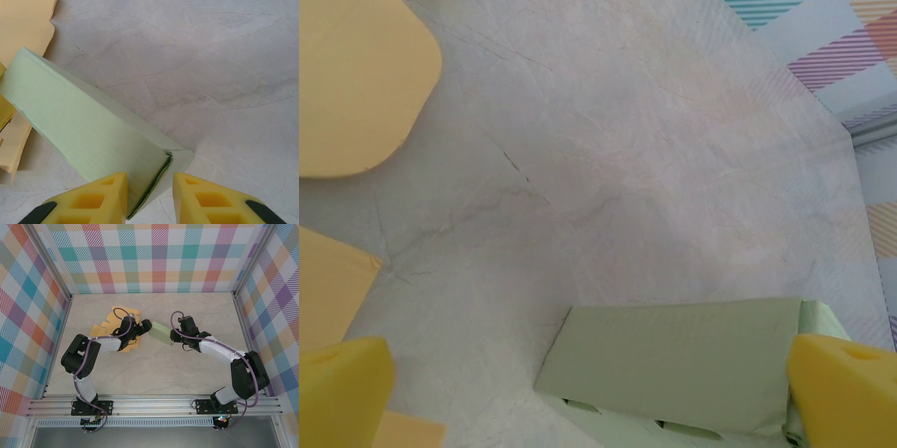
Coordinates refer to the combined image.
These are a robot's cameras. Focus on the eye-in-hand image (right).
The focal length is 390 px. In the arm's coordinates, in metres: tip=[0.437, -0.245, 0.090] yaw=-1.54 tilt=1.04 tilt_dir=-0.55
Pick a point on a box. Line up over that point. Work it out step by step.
Box: at (681, 354)
Where the gripper would land: (456, 357)
Error right in the image ≈ 0.043 m
Error up in the image ≈ 0.001 m
Image right, in the arm's axes = (cos(yaw), sin(yaw)) = (cos(-1.54), sin(-1.54)) = (0.031, -1.000)
Image up, in the arm's axes = (-sin(yaw), cos(yaw)) = (1.000, 0.031)
Move = error right × image right + error up × image up = 0.043 × (0.031, -1.000) + 0.001 × (1.000, 0.031) = (0.002, -0.043) m
Goal = tip + move = (0.437, -0.245) + (0.002, -0.043) = (0.439, -0.288) m
Distance to move = √(0.002² + (-0.043)²) = 0.043 m
Already lined up (within 0.02 m)? 0.043 ≥ 0.02, so no
